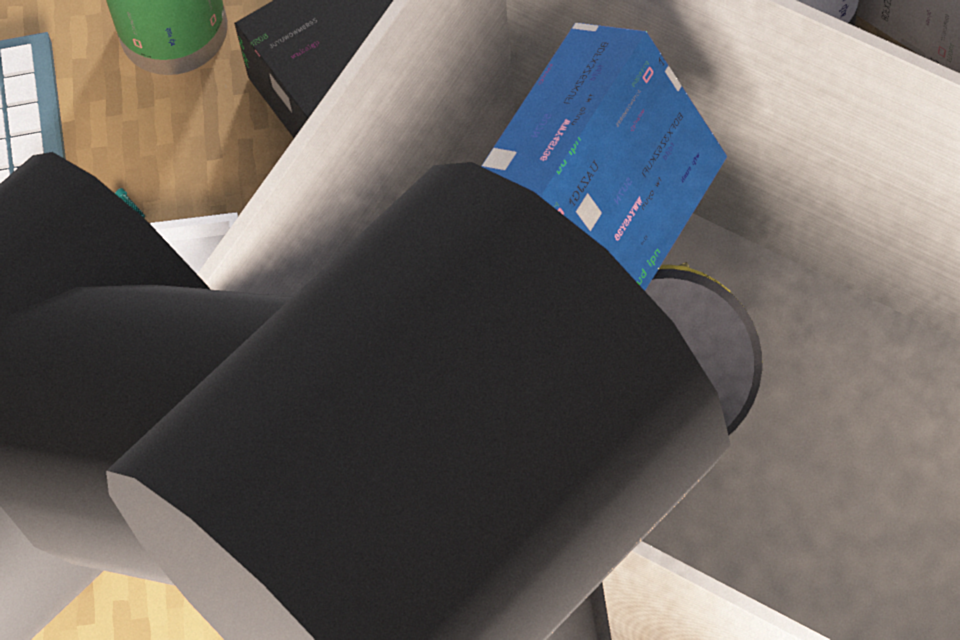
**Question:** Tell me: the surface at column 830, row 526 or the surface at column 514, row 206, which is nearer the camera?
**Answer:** the surface at column 514, row 206

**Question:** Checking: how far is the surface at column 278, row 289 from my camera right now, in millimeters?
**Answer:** 1123 millimetres

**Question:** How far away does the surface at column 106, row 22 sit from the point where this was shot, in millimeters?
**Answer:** 1375 millimetres

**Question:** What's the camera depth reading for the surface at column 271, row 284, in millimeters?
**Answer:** 1113 millimetres

